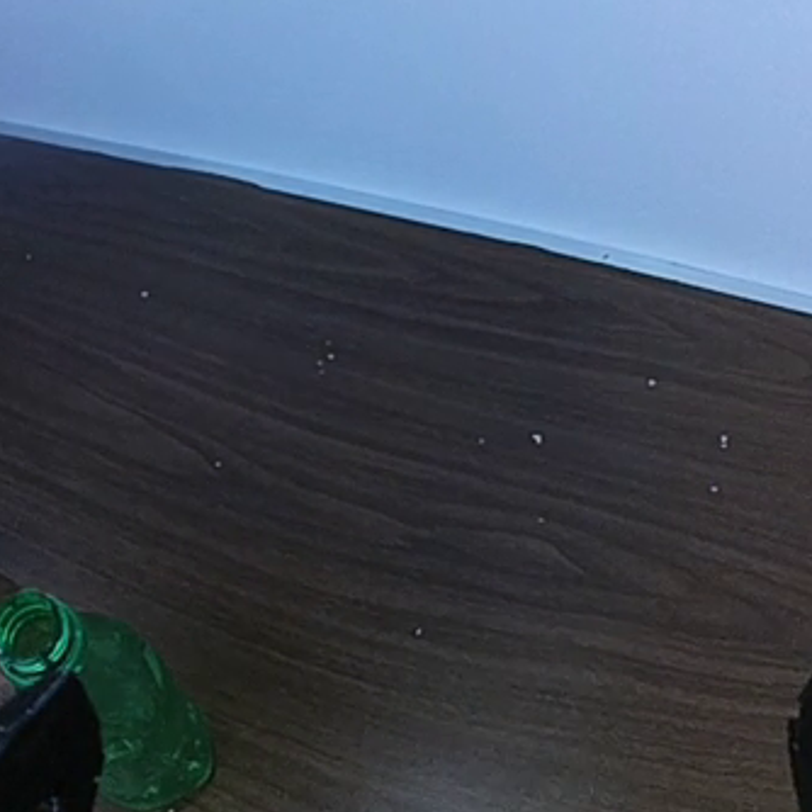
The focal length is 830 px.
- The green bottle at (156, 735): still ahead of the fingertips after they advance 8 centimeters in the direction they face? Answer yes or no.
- yes
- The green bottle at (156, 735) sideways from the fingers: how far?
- Close to 104 millimeters left.
